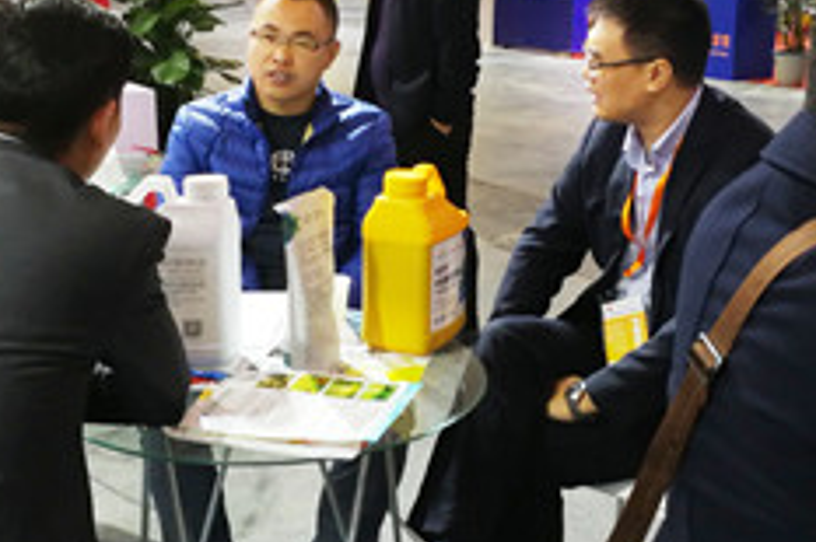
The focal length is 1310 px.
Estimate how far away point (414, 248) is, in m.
2.196
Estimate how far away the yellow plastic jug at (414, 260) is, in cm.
244.4
